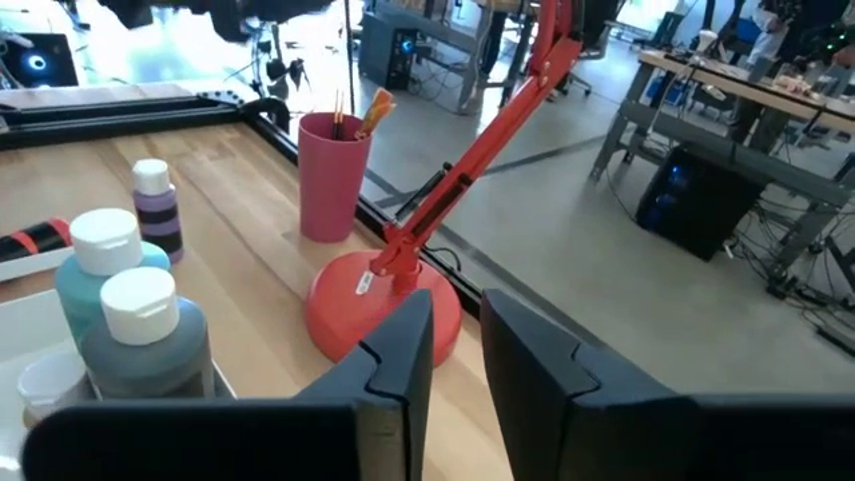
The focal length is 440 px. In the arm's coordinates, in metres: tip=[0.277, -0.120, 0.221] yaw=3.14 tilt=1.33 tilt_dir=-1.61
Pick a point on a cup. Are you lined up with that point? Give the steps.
Cup: pixel (331, 175)
Going straight down, the gripper lands: below the image
Offset right in the image ≈ -0.086 m
Offset up in the image ≈ 0.325 m
Image right, in the arm's axes = (cos(yaw), sin(yaw)) = (cos(3.14), sin(3.14)) = (-1.000, 0.002)
Image up, in the arm's axes = (-sin(yaw), cos(yaw)) = (-0.002, -1.000)
Move = offset right × image right + offset up × image up = -0.086 × (-1.000, 0.002) + 0.325 × (-0.002, -1.000) = (0.085, -0.325) m
New position = tip + move = (0.277, -0.120) + (0.085, -0.325) = (0.362, -0.445) m
Length of the move = √(0.085² + (-0.325)²) = 0.336 m
Lined up (within 0.02 m)? 0.336 ≥ 0.02, so no
